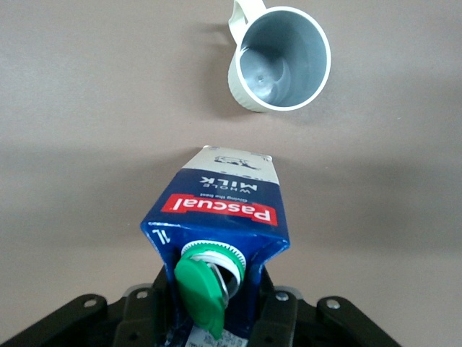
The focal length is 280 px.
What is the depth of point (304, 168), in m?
0.348
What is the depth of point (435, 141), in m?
0.363
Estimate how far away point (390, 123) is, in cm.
35.2
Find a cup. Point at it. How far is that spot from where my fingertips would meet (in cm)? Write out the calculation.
Where the fingertips would meet: pixel (215, 282), depth ≈ 16.4 cm
Cup: pixel (279, 68), depth ≈ 32.6 cm
Ahead = object depth − fingertip depth = 32.6 − 16.4 = 16.2 cm
Right of the fingertips ≈ 6.5 cm
Down from the fingertips ≈ -18.9 cm
Total distance = √(ahead² + right² + down²) = √(16.2² + 6.5² + (-18.9)²) = 25.7 cm
